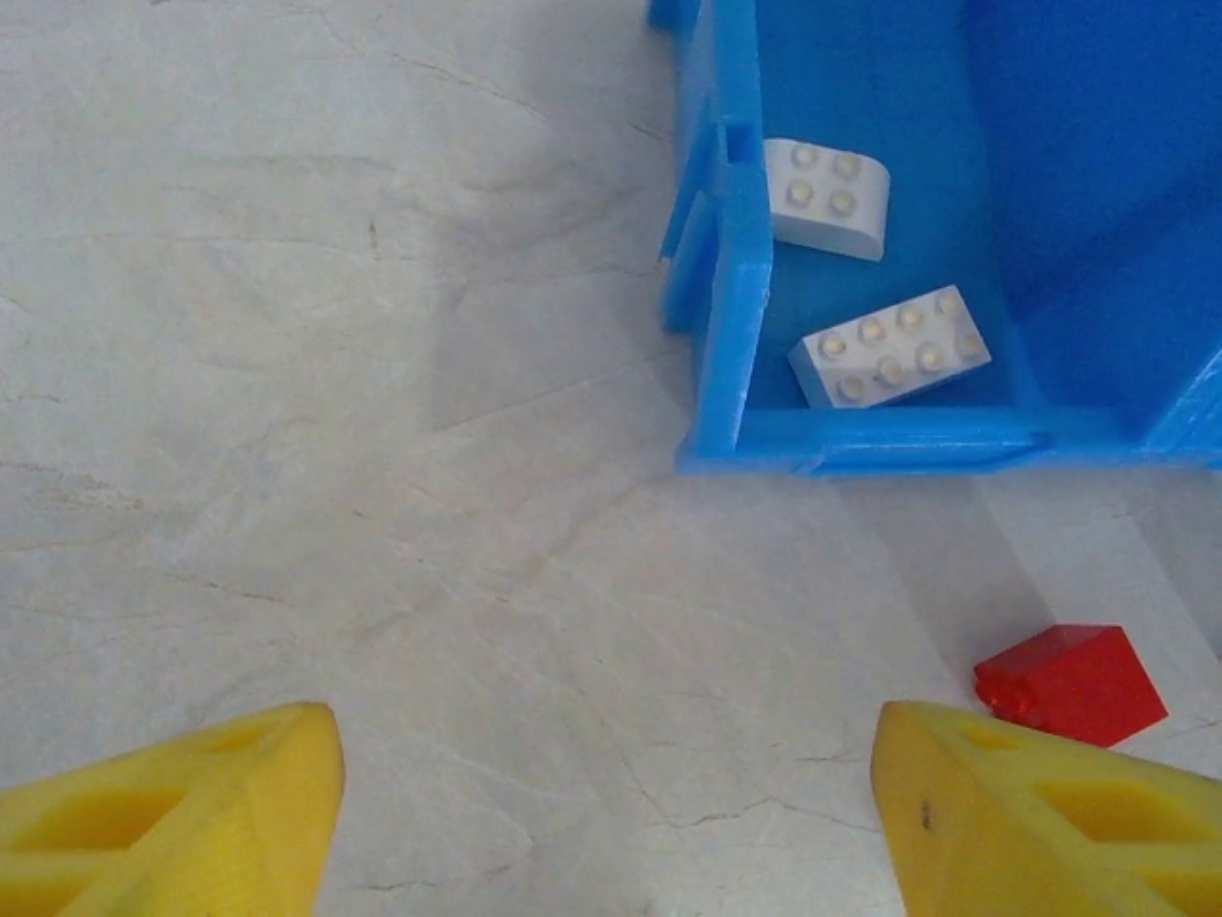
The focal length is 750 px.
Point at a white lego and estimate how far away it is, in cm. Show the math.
Location: (829, 195)
Edges: (813, 247), (833, 149)
Size in the image = √((833 − 813)² + (247 − 149)²) = 100 px
Actual size ≈ 3.6 cm
Distance from the camera = focal length × actual size / size in the image = 750 × 3.6 / 100 = 27.0 cm
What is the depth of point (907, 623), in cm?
27.2
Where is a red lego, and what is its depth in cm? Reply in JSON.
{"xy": [1075, 682], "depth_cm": 24.0}
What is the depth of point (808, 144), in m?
0.307
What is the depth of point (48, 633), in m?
0.251
